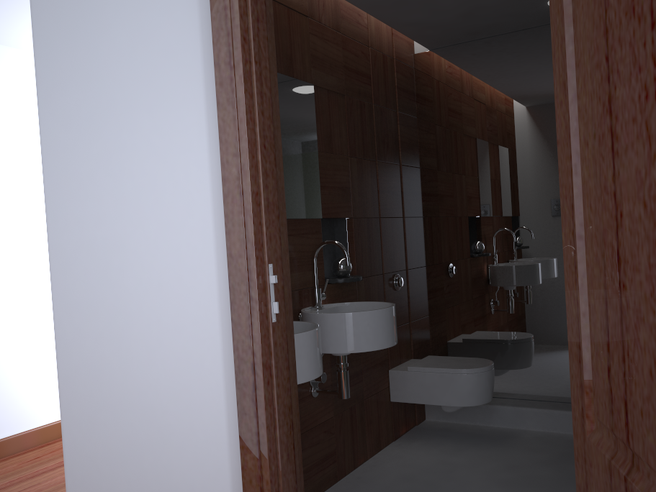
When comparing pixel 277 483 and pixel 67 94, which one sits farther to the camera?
pixel 67 94

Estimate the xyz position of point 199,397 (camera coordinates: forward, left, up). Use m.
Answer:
(1.64, 0.33, -0.39)

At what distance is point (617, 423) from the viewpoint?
0.89m

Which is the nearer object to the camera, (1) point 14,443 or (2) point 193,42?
(2) point 193,42

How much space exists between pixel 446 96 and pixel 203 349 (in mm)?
2855

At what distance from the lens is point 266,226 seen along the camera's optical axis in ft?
4.89

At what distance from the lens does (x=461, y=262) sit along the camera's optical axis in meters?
3.99

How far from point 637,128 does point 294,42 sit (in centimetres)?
235

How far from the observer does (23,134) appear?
399cm

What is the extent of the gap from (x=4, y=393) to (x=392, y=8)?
123 inches

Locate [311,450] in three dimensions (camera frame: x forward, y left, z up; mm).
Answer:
(2872, 75, -924)

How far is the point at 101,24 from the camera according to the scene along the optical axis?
176cm

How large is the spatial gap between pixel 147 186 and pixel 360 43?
6.96 ft

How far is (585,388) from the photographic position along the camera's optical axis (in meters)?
1.03

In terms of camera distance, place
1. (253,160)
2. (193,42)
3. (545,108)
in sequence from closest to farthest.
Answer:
(253,160) → (193,42) → (545,108)

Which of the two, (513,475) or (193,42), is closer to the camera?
(193,42)

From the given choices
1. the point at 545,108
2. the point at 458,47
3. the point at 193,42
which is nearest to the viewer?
the point at 193,42

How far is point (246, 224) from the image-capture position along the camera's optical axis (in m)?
1.47

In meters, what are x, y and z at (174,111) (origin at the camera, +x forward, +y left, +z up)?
(1.64, 0.39, 0.34)

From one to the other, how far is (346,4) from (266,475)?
2624mm

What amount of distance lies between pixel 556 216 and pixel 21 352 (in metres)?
3.30

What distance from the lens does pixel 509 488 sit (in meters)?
2.85

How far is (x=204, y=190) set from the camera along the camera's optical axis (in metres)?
1.60
